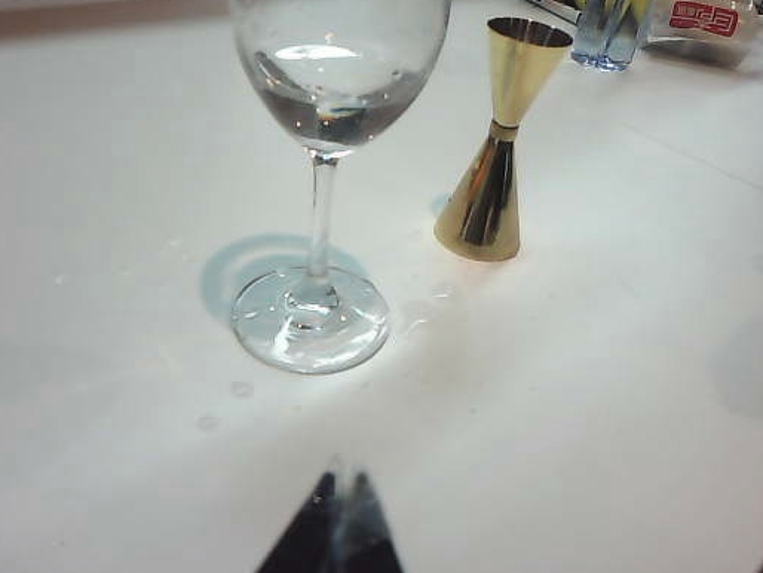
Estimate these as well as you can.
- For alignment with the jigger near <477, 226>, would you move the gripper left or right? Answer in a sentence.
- Aligning the TCP with the jigger near <477, 226> requires a shift to the right.
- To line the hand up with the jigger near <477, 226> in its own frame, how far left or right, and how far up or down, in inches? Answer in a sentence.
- In gripper coordinates, pointing the fingers straight at the jigger near <477, 226> calls for a shift of 1.8 in to the right and 4.1 in down.
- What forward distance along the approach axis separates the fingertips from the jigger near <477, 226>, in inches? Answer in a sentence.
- Along where the gripper points, the separation between its tips and the jigger near <477, 226> is 10.5 in.
